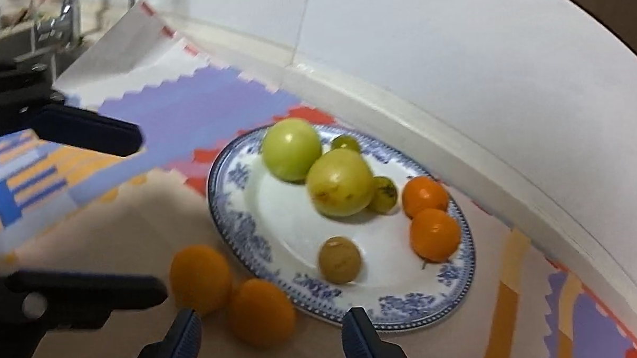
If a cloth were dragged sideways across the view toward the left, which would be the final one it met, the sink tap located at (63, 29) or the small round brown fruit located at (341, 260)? the sink tap
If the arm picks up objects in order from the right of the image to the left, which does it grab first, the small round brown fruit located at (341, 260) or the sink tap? the small round brown fruit
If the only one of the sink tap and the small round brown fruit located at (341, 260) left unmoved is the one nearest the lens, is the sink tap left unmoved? no
